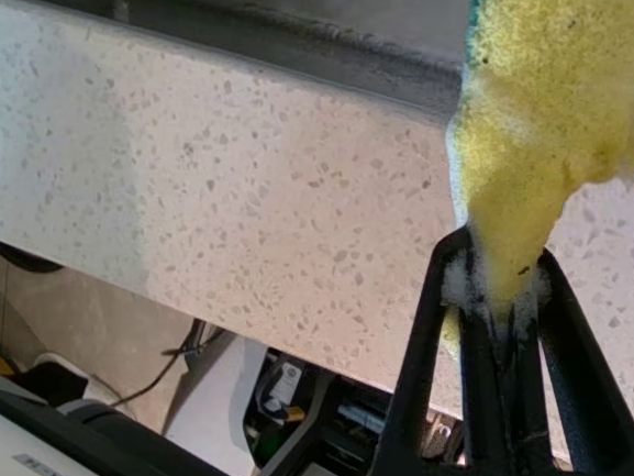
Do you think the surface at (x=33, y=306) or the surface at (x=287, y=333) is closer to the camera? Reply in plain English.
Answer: Comparing how far the surface at (x=33, y=306) and the surface at (x=287, y=333) are from the camera, the nearer is the surface at (x=287, y=333).
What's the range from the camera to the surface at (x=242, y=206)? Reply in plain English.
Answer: In this image, the depth of the surface at (x=242, y=206) is roughly 27.8 centimeters.
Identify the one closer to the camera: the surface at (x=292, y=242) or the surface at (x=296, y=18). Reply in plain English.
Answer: Of the surface at (x=292, y=242) and the surface at (x=296, y=18), the camera is closer to the surface at (x=292, y=242).
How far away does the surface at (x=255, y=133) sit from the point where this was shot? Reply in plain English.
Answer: In this image, the depth of the surface at (x=255, y=133) is roughly 27.1 centimeters.
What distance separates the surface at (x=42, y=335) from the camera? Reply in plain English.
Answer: The distance between the lens and the surface at (x=42, y=335) is 160.0 centimeters.
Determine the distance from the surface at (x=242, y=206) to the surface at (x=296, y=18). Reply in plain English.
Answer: As the crow flies, the surface at (x=242, y=206) to the surface at (x=296, y=18) is 23.3 centimeters.
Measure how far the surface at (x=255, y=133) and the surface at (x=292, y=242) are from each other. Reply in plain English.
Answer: The straight-line distance between the surface at (x=255, y=133) and the surface at (x=292, y=242) is 4.2 centimeters.
